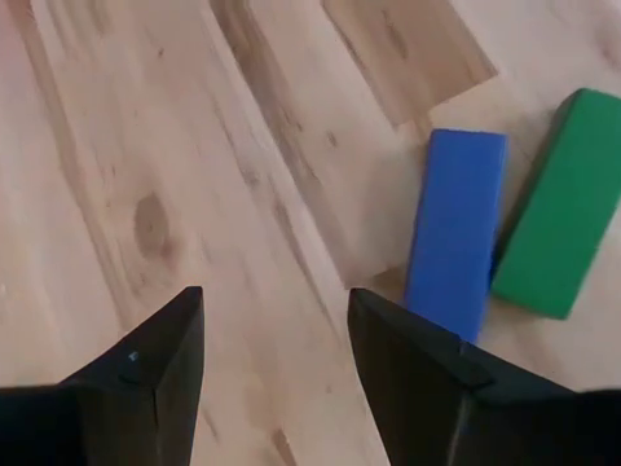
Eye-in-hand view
Suppose the blue block at (450, 260) was the goal and the gripper had been traveling to the left as the camera sees it. Has it stopped short or overshot? -> overshot
If a tool sweeps the blue block at (450, 260) rightward in the camera image, does the blue block at (450, 260) get closer to the green block at (599, 135)? -> yes
If each object's y is its pixel distance from the top edge of the image, which is nearer zero, the green block at (599, 135) or the blue block at (450, 260)? -> the green block
